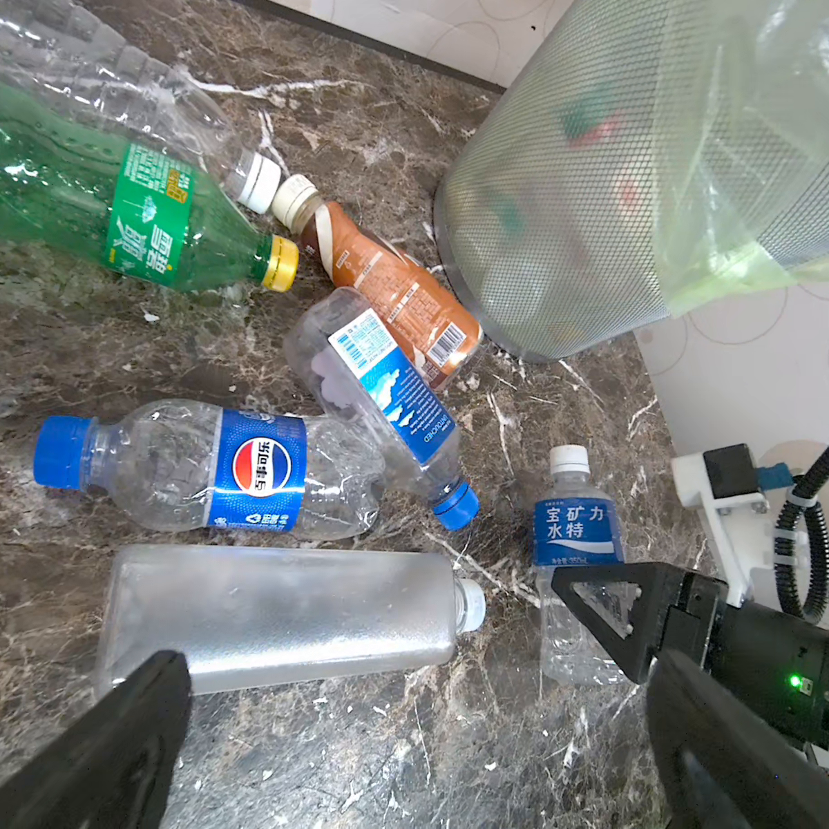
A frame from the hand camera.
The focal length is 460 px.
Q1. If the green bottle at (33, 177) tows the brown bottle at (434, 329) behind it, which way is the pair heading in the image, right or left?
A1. left

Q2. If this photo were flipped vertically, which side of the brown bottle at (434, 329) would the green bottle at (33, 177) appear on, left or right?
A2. left

